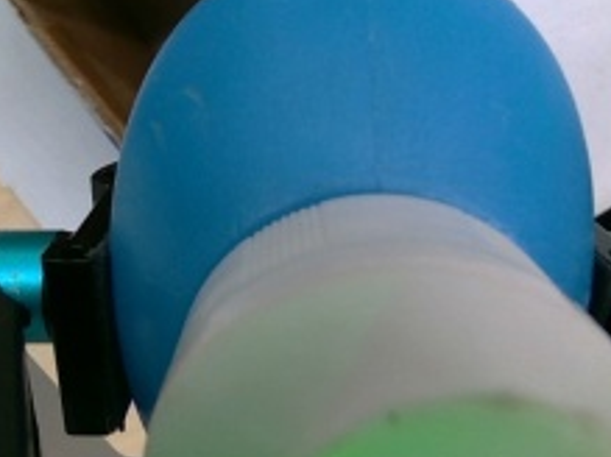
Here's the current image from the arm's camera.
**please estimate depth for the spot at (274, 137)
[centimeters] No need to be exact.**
9 centimeters.

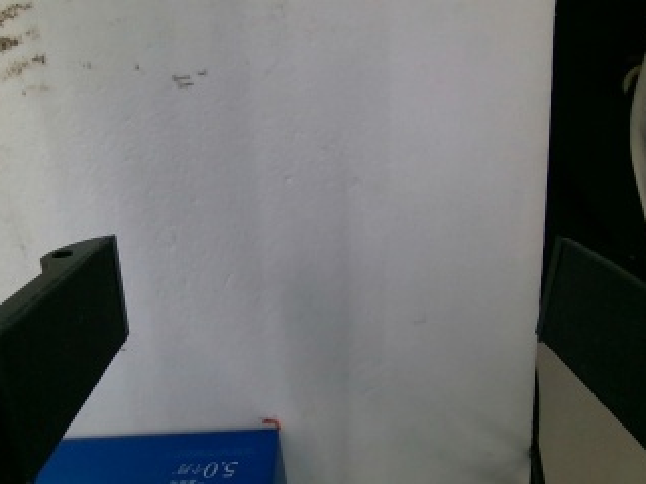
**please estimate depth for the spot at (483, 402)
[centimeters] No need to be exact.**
25 centimeters.

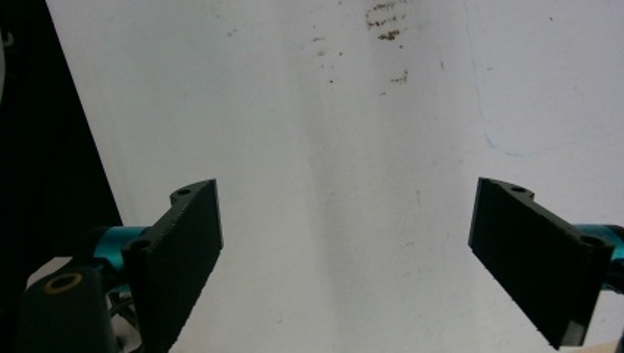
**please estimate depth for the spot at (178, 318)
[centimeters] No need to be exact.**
7 centimeters.

